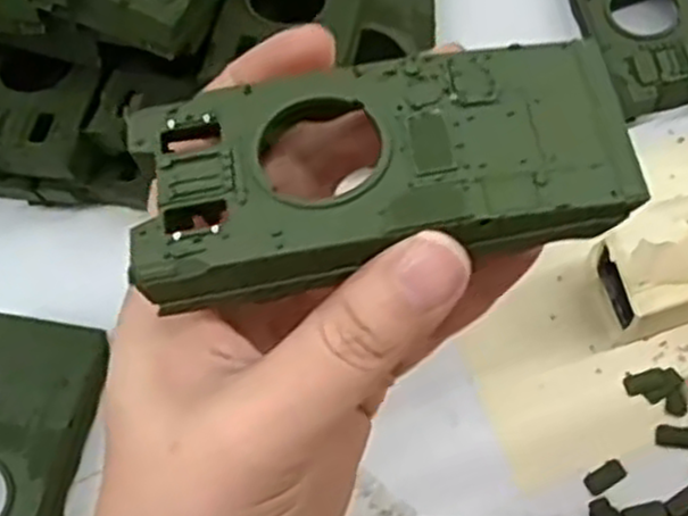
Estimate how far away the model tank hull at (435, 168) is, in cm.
17.9
